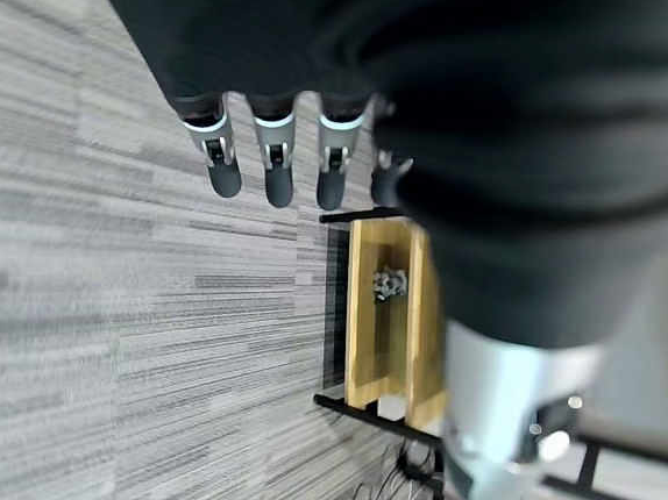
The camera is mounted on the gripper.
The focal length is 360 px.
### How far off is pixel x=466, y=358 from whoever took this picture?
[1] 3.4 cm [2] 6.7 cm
[2] 6.7 cm

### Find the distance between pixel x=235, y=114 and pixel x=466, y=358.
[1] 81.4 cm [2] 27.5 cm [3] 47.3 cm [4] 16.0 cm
[1] 81.4 cm

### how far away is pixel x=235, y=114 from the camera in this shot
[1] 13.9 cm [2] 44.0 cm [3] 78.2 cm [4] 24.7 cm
[3] 78.2 cm

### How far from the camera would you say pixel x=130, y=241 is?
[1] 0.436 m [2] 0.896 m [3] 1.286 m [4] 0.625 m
[4] 0.625 m

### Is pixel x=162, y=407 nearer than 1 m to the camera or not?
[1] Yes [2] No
[1] Yes

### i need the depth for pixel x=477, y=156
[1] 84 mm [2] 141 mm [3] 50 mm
[3] 50 mm

